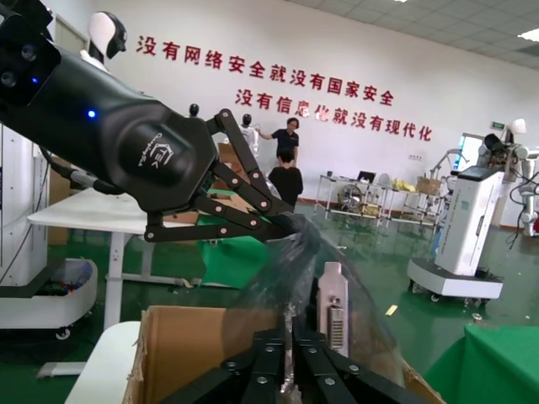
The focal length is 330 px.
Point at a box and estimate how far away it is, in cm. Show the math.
Position in the image: (429, 187)
Endpoints: (418, 184), (438, 188)
Span in the image = √((438 − 418)² + (188 − 184)²) = 20 px
True span ≈ 32.8 cm
Distance from the camera = focal length × true span ÷ span in the image = 330 × 32.8 ÷ 20 = 541.2 cm
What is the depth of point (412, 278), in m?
2.985
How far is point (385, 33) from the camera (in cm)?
555.1
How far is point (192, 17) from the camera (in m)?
5.085
